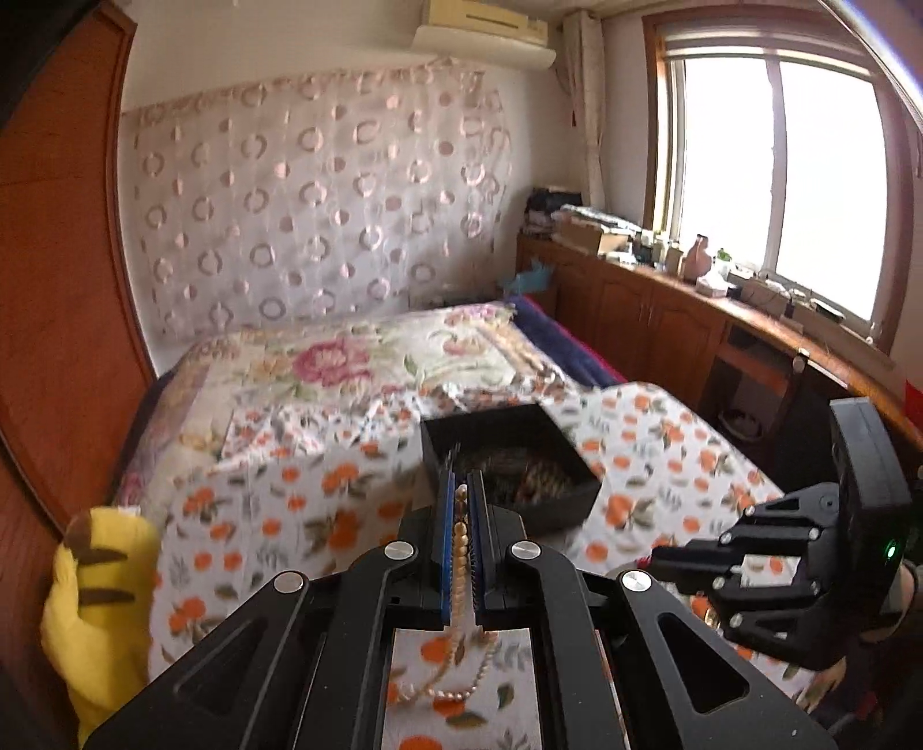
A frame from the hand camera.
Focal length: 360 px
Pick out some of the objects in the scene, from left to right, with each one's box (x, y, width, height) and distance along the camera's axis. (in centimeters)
floral blanket: [116, 303, 449, 224]; 108.6 cm
beige curtain: [119, 59, 393, 287]; 159.0 cm
floral blanket: [149, 318, 630, 432]; 33.0 cm
black box: [421, 404, 180, 133]; 37.0 cm
cardboard box: [557, 221, 73, 34]; 164.3 cm
wooden cabinet: [590, 274, 61, 107]; 160.8 cm
wooden cabinet: [645, 285, 79, 123]; 125.7 cm
pink vase: [682, 235, 30, 48]; 127.6 cm

